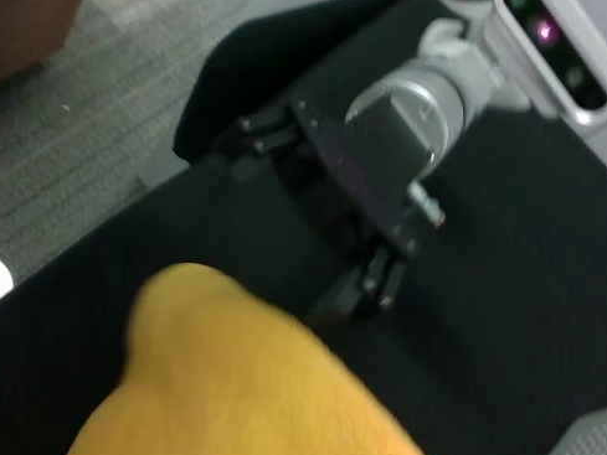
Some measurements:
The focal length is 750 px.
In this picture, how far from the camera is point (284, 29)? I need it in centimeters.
87.8 centimetres

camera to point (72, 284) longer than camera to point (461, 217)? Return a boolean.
false

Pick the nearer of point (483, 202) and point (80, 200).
point (483, 202)

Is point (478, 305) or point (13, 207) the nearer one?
point (478, 305)

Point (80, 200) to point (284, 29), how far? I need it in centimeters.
59.2 centimetres

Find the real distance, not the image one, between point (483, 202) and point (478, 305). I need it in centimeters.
10.5 centimetres

